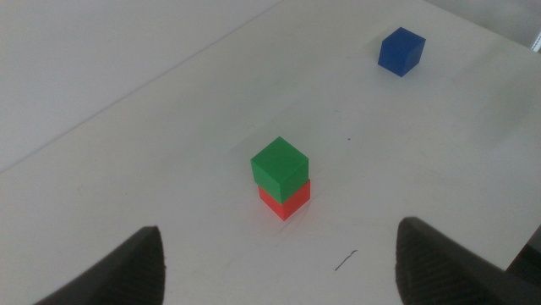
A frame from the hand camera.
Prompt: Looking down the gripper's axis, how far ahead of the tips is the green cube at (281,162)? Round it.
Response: Approx. 32 centimetres.

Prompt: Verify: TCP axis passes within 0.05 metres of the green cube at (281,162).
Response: nope

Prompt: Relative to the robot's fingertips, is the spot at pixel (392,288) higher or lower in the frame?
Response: Lower.

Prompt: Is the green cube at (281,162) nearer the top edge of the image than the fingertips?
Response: Yep.

